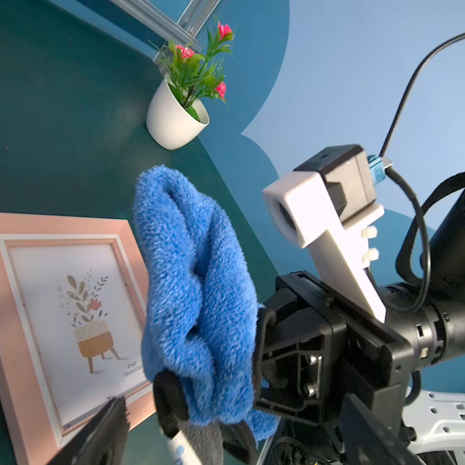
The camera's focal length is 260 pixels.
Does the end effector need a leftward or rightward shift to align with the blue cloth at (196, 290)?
Left
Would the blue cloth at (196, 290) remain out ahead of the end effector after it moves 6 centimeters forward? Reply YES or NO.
NO
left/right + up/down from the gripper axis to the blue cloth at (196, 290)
Left by 1.6 centimeters, then up by 2.2 centimeters
